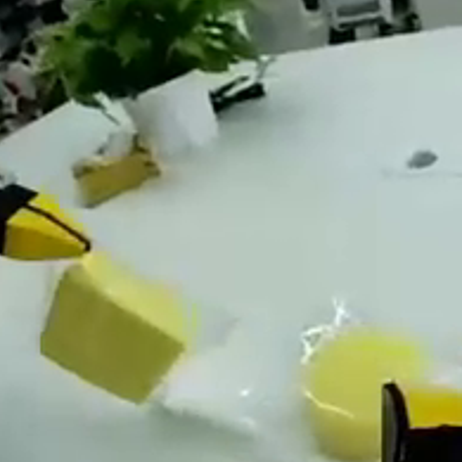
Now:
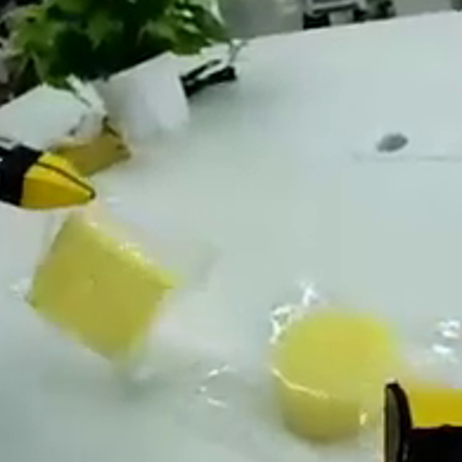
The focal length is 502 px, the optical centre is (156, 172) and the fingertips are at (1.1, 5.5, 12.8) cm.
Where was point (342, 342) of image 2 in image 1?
[373, 361]
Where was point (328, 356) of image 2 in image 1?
[358, 376]
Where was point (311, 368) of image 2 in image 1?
[341, 387]
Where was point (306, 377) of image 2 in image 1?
[337, 397]
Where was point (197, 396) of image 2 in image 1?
[220, 419]
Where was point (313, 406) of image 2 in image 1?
[347, 427]
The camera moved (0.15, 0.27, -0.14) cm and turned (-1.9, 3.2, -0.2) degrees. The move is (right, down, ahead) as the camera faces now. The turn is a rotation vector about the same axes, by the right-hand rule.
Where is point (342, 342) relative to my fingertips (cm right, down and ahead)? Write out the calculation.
Same point in image 1: (373, 361)
Lens distortion: too large to triangulate
Depth by eye ≈ 26.4 cm
Right of the camera ≈ 10.7 cm
Down from the camera ≈ 9.9 cm
Offset = (right, down, depth) − fingertips = (10.7, 9.9, 26.4) − (1.1, 5.5, 12.8) = (9.6, 4.4, 13.6) cm
Between the fingers? no
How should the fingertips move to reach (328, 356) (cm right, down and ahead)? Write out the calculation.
Same point in image 1: (358, 376)
Lens distortion: too large to triangulate
Depth by eye ≈ 25.9 cm
Right of the camera ≈ 9.7 cm
Down from the camera ≈ 10.5 cm
Offset = (right, down, depth) − fingertips = (9.7, 10.5, 25.9) − (1.1, 5.5, 12.8) = (8.6, 5.0, 13.1) cm
Between the fingers? no
